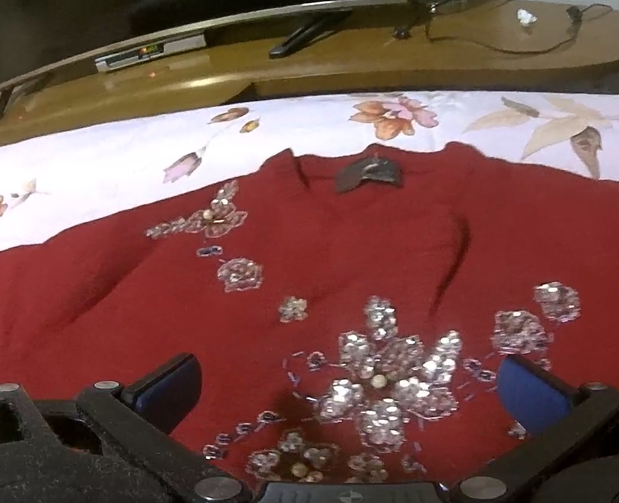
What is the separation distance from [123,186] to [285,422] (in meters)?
0.25

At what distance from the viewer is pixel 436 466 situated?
0.14m

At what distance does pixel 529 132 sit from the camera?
0.948 ft

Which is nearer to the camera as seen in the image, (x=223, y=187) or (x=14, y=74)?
(x=223, y=187)

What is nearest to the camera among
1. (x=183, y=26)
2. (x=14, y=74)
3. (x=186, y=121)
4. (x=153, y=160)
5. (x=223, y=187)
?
(x=223, y=187)

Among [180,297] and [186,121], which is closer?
[180,297]

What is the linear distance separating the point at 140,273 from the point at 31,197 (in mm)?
206

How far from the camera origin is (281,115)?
36.1 cm

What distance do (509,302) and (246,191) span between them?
6.82 inches

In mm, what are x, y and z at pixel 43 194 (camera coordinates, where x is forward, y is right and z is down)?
(360, -243, -50)

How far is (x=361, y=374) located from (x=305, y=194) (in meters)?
0.13

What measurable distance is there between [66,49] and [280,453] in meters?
1.00

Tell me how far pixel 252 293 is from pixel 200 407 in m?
0.06

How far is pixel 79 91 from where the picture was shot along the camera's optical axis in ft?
2.82

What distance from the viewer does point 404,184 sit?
26.1 cm

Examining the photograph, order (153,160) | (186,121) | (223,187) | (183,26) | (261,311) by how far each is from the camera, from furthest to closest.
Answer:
(183,26) → (186,121) → (153,160) → (223,187) → (261,311)

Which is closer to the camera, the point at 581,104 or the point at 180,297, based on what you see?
the point at 180,297

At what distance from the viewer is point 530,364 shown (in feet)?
0.39

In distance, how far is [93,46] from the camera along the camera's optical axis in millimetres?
816

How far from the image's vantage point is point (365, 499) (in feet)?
0.19

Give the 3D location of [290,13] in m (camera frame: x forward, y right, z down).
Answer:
(0.720, -0.041, -0.415)

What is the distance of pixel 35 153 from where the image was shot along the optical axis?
0.43 m

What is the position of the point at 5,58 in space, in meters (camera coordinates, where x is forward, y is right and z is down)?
(0.856, -0.760, -0.463)
